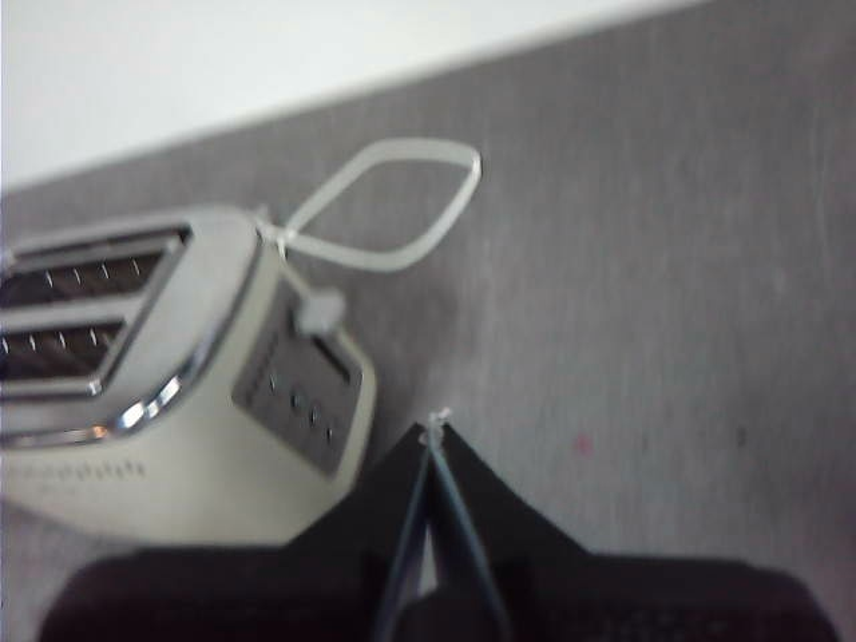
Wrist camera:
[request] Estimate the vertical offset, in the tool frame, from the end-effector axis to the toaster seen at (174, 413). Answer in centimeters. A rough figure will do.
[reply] 7 centimeters down.
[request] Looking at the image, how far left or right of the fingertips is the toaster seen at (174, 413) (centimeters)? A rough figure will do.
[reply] 12 centimeters to the left.
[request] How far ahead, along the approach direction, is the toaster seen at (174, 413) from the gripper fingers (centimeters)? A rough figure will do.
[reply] Roughly 13 centimeters.
